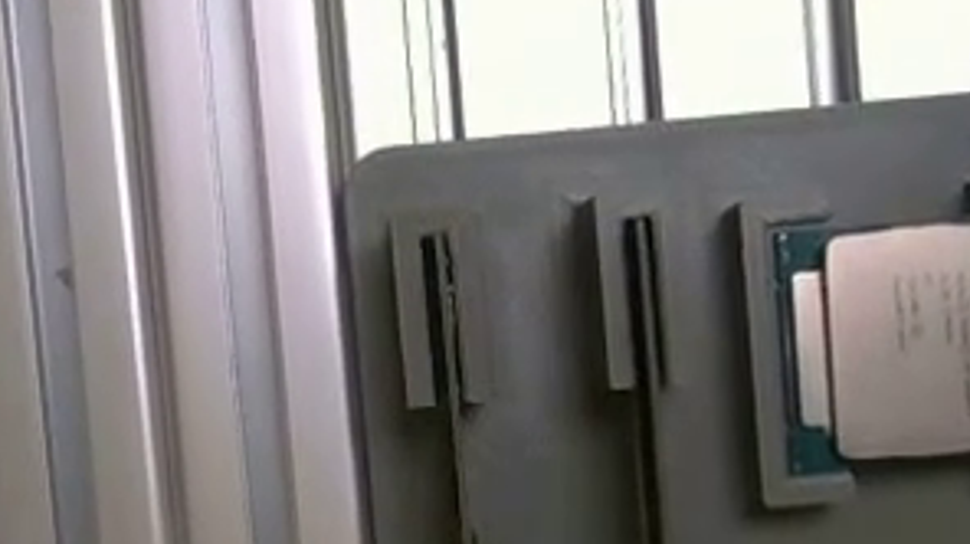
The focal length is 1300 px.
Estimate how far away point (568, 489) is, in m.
0.254
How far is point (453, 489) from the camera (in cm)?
25.8
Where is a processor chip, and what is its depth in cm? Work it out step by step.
Pixel: (932, 339)
Edges: (927, 228), (945, 453)
Span in pixels = sqrt((945 - 927)^2 + (453 - 228)^2) = 226 px
Actual span ≈ 4.2 cm
Depth = focal length * actual span / span in pixels = 1300 * 4.2 / 226 = 24.2 cm
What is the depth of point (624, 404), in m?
0.253
